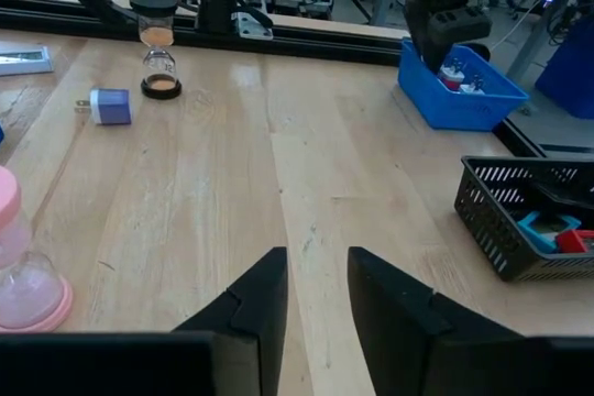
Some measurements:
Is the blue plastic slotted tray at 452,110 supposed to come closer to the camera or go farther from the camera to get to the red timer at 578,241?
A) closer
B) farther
A
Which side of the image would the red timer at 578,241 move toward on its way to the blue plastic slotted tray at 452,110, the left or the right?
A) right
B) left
B
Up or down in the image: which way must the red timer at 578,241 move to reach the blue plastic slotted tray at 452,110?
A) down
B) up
B
